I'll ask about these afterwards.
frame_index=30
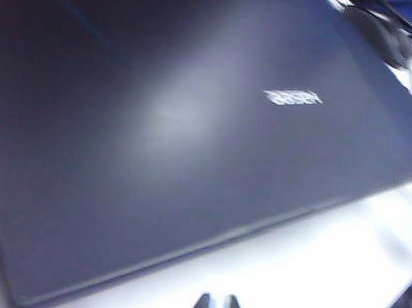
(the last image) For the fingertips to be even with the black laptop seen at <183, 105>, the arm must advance 14.1 cm.
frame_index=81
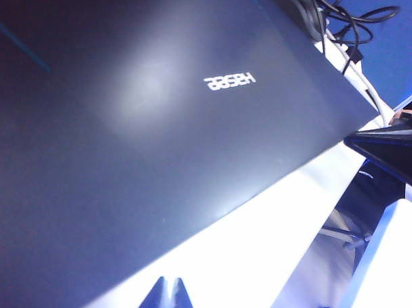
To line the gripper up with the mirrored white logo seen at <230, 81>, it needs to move 2.8 cm to the right.
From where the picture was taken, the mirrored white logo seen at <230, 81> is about 20.6 cm away.
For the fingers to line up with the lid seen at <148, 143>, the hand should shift 1.5 cm to the left.
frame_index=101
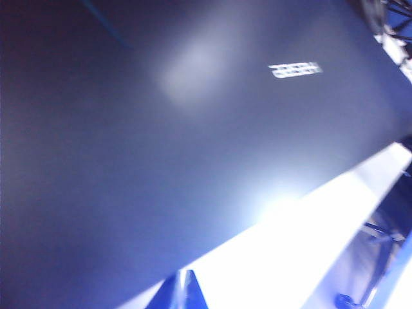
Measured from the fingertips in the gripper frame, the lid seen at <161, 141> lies 1.1 cm to the left, 2.8 cm up and 3.8 cm forward.
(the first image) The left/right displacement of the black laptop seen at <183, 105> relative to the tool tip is 3.3 cm to the left.
